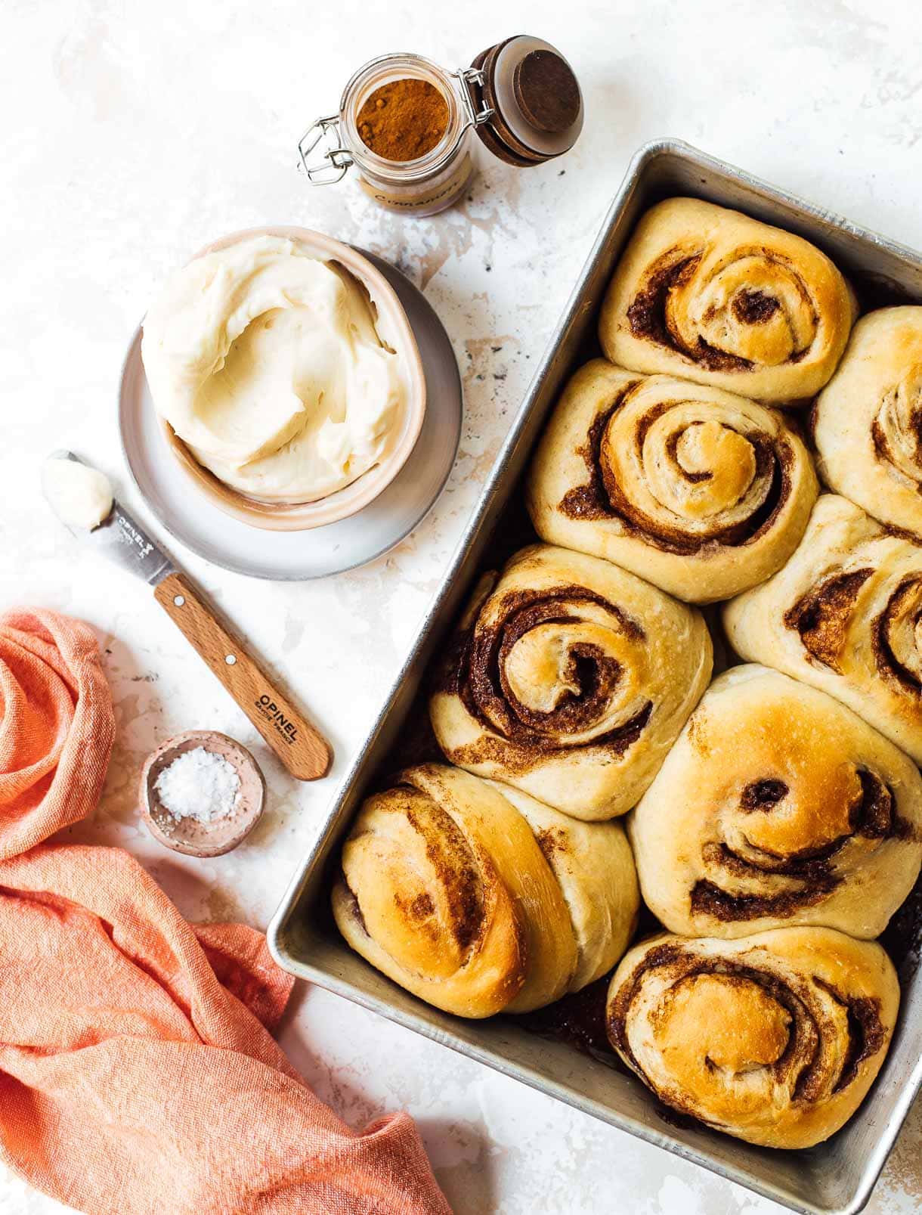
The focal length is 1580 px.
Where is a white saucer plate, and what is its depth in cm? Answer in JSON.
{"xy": [316, 540], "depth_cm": 63.3}
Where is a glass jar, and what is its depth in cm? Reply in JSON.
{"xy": [470, 111], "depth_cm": 59.2}
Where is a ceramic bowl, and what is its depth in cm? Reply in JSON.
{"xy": [401, 440], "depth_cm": 59.7}
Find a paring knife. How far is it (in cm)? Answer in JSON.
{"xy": [211, 640], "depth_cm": 64.2}
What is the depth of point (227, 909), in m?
0.656
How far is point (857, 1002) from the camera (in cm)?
54.2
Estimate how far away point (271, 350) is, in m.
0.597
